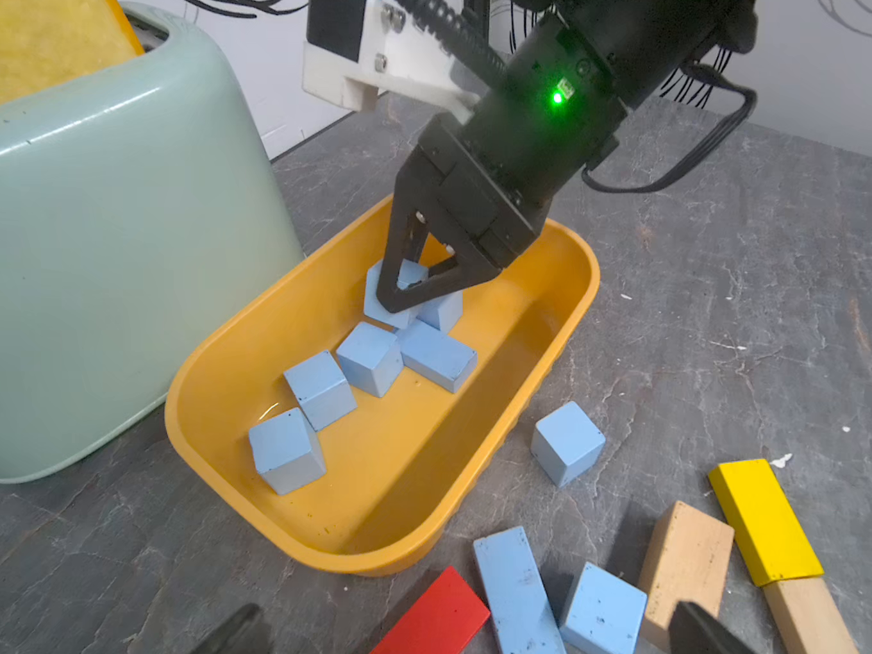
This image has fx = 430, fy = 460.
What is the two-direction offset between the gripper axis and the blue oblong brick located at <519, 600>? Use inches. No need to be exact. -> The sideways and vertical offset from the gripper's axis to the blue oblong brick located at <519, 600> is 1 in right and 4 in down.
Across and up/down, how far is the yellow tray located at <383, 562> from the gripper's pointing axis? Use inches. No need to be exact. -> In the gripper frame, pointing the fingers straight at the yellow tray located at <383, 562> calls for a shift of 1 in left and 2 in down.
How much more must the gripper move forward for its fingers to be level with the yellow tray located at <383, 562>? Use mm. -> About 58 mm along the axis.
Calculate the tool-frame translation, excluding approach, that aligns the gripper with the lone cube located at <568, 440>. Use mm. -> To line the gripper up with the lone cube located at <568, 440> in its own frame, it should move 56 mm right and 55 mm down.
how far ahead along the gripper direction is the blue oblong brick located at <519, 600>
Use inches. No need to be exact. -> That'd be 3 in.
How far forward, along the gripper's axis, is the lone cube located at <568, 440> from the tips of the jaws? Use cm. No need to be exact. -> Approx. 14 cm.
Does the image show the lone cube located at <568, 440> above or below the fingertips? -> In the image, the lone cube located at <568, 440> is above the fingertips.
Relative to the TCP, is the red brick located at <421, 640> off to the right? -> nope
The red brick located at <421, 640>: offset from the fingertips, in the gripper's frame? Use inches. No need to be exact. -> Using the gripper's own axes, the move from the fingertips to the red brick located at <421, 640> is 1 in left, 4 in down and 2 in forward.
